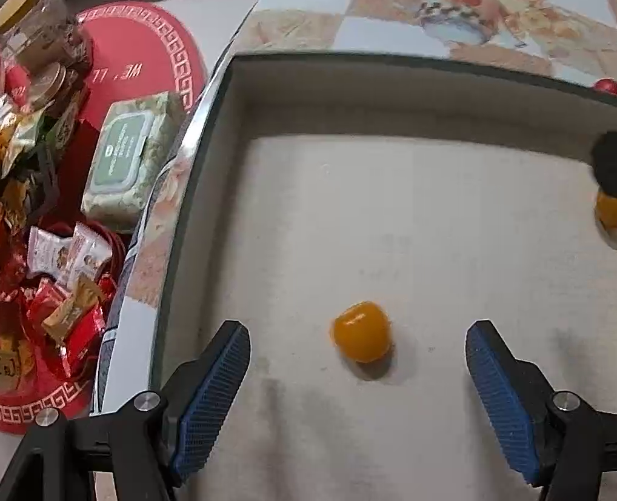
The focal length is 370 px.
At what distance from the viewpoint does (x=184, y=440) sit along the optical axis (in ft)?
0.231

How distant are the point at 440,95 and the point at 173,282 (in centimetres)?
14.0

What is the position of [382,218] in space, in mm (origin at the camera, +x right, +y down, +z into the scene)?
(31, -13, 156)

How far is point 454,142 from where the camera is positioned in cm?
16.0

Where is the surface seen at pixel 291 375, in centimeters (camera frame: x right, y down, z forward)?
(-0.8, 5.0, 14.4)

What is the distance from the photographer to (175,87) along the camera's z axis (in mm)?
443

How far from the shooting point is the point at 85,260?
340 millimetres

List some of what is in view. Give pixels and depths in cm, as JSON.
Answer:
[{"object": "tray", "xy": [415, 72], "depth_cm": 14.5}]

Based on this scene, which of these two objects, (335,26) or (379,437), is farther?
(335,26)

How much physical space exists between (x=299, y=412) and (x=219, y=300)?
2.26 inches

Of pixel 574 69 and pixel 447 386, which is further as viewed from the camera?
pixel 574 69

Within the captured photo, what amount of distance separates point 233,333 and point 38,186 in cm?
39.9

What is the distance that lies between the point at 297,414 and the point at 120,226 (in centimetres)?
30.4

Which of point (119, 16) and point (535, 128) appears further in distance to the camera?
point (119, 16)

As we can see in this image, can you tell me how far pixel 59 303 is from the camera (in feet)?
1.099

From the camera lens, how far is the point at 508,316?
136 millimetres

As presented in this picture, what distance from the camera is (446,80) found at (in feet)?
0.477

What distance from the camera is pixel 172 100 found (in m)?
0.376
